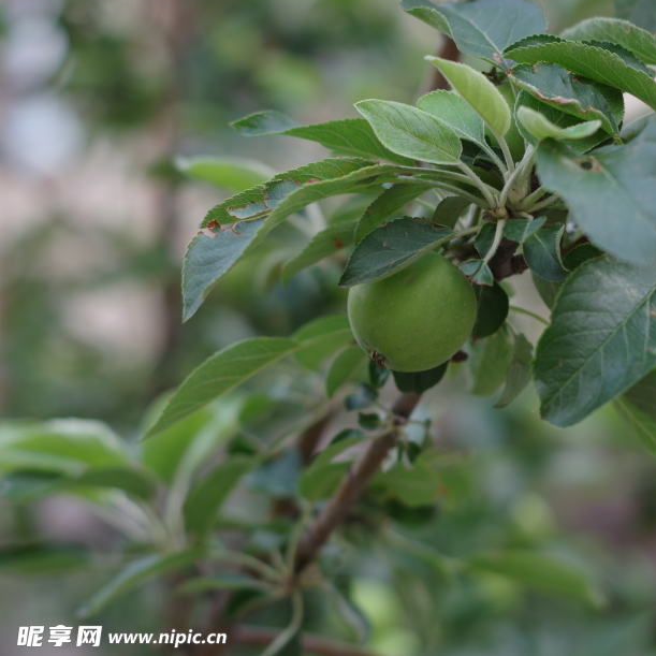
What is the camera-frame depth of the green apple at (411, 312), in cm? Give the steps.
Opposite edges: (354, 338), (473, 286)
Physical span across the line of sight ≈ 3.6 cm
Apparent span = √((473 − 354)² + (338 − 286)²) = 130 px
Focal length ≈ 3520 px
Distance from the camera = focal length × physical span / apparent span = 3520 × 3.6 / 130 = 97.5 cm
